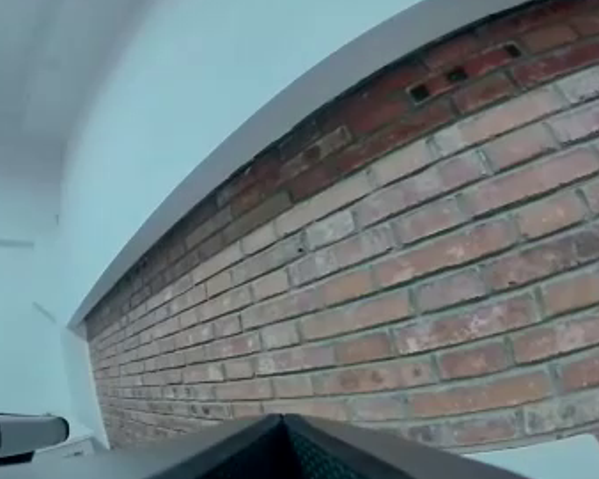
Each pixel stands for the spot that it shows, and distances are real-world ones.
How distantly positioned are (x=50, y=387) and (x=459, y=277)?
7.592ft

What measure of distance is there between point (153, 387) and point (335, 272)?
0.922 m

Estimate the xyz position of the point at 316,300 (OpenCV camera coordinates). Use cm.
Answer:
(3.4, 12.1, 52.2)

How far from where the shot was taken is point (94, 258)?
1.023m

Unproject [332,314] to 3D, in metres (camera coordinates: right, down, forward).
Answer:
(0.064, 0.143, 0.497)

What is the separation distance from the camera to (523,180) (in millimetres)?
346

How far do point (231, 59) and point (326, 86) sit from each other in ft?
0.847

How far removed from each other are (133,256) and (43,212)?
1777 millimetres

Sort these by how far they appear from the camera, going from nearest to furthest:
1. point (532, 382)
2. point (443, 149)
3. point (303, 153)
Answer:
point (532, 382), point (443, 149), point (303, 153)

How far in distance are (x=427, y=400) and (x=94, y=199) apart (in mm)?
1475

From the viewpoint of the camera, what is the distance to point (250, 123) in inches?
20.16

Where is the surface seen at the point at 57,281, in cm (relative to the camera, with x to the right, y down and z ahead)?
(-187.0, 24.9, 161.8)

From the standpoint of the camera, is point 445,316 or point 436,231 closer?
point 445,316

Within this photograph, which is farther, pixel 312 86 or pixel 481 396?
pixel 312 86

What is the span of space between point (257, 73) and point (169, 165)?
0.331 metres

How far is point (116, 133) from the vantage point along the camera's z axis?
1.012 metres

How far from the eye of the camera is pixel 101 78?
1476mm

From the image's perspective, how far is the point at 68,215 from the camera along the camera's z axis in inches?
60.79

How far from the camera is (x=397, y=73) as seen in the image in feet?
1.589

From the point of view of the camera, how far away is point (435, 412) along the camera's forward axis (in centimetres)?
35.8

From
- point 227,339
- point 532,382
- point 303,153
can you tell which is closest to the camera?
point 532,382

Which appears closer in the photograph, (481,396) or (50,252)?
(481,396)

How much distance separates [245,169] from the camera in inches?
27.33
